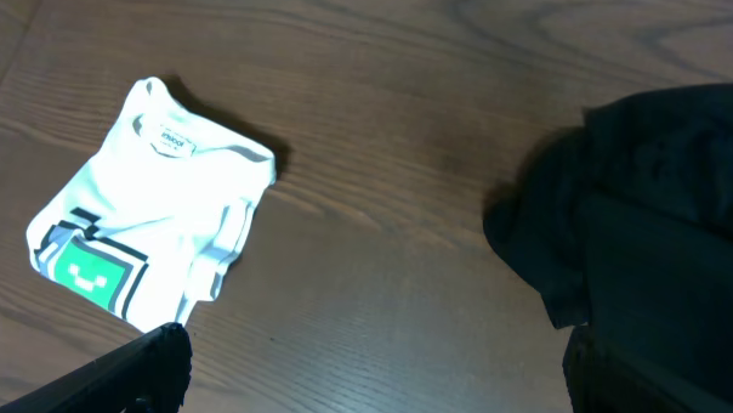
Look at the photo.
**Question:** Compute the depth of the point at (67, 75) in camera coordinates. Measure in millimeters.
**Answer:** 481 millimeters.

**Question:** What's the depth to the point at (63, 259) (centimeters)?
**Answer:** Depth: 35.7 centimeters.

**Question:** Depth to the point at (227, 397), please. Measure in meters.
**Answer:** Approximately 0.367 meters.

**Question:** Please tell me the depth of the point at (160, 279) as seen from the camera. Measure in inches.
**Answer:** 14.3 inches or so.

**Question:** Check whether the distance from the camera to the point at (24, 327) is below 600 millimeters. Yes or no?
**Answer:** Yes

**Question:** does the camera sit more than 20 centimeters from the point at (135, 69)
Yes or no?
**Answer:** Yes

